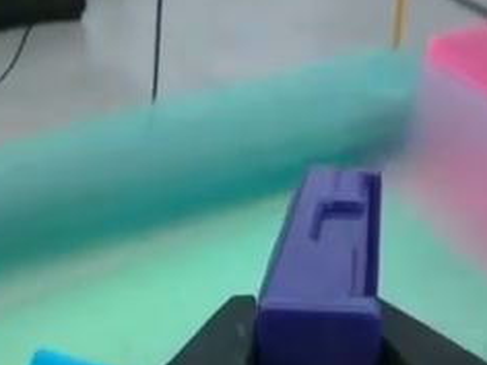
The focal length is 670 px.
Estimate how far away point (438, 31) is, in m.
2.677
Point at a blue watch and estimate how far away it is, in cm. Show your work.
Pixel: (318, 330)
Opposite edges: (254, 344), (382, 344)
Size in the image = 382 - 254 = 128 px
True size ≈ 1.6 cm
Depth = focal length × true size / size in the image = 670 × 1.6 / 128 = 8.4 cm
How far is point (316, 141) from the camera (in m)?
0.322
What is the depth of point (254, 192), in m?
0.318
